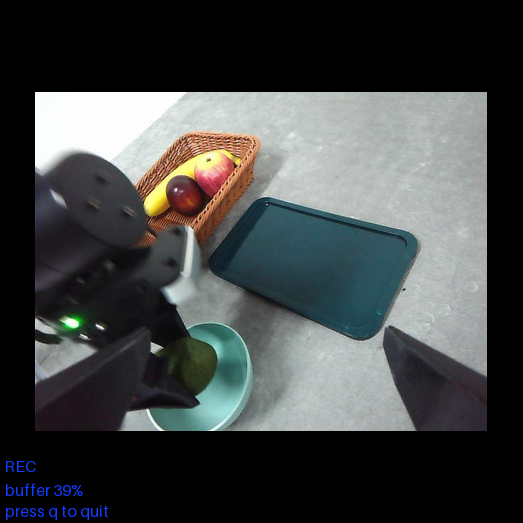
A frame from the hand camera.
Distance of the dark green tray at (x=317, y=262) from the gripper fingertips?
About 32.3 centimetres.
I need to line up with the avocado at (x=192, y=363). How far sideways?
6.3 centimetres left.
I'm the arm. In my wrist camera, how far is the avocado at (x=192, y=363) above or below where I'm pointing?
10.5 centimetres down.
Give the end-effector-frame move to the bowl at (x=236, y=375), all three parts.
3.5 centimetres left, then 18.1 centimetres down, then 18.7 centimetres forward.
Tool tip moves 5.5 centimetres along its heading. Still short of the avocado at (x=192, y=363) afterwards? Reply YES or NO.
YES.
